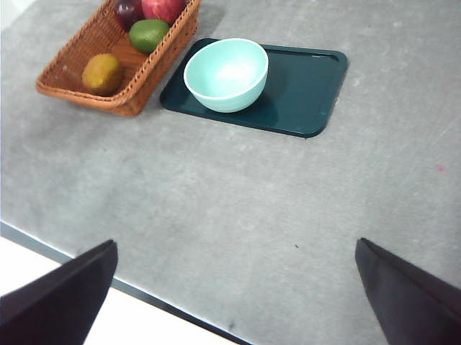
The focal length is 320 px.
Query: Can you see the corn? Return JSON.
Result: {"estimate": false}
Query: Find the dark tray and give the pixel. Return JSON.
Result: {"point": [307, 90]}
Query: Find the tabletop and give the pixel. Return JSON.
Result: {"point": [238, 187]}
